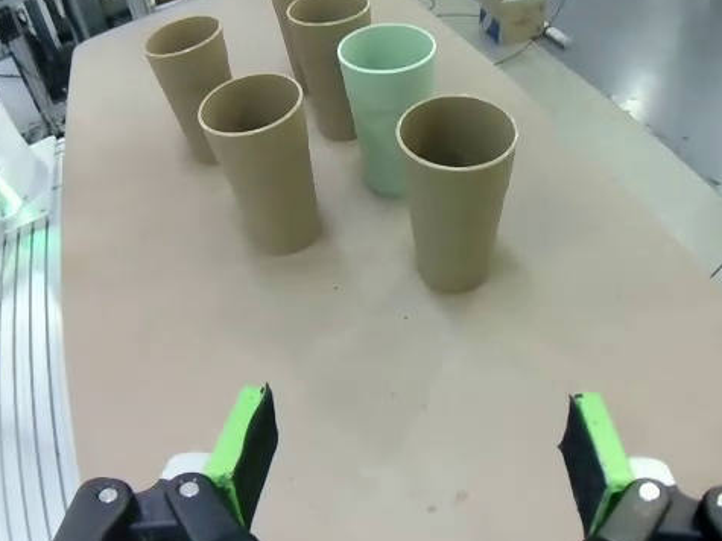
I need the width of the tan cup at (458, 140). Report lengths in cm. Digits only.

7.4

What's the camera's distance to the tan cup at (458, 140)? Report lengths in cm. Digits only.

44.0

